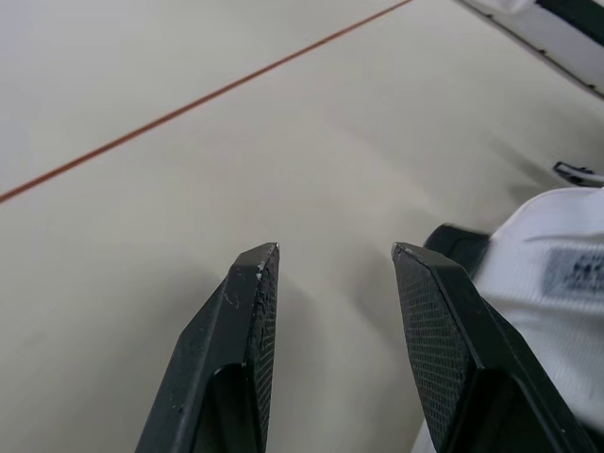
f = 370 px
Please verify whether the lens is less than 38 millimetres from the spot at <432, 320>. (Y/N) N
Judging from the image, how far is the spot at <188, 351> from the white strap at <558, 282>? (Unit: millimetres) Answer in a sentence. It's about 95 millimetres.
How far away does the white strap at <558, 282> sit from the point where this was shot? (Unit: millimetres) Tell me briefly. Estimated at 98 millimetres.
Guess how far the spot at <578, 36> is from the lens. (Unit: millimetres) Tell me briefly. Around 262 millimetres.
what is distance of the spot at <491, 247> to the camera
(Unit: millimetres) Answer in a sentence. The spot at <491, 247> sits about 126 millimetres away.
For this photo, is the spot at <359, 424> or the spot at <596, 65> closer to the camera? Answer in a sentence. The spot at <359, 424> is closer to the camera.
What's the z-distance of the spot at <328, 344> from the camera? (Unit: millimetres) Answer in a sentence. The spot at <328, 344> sits about 103 millimetres away.
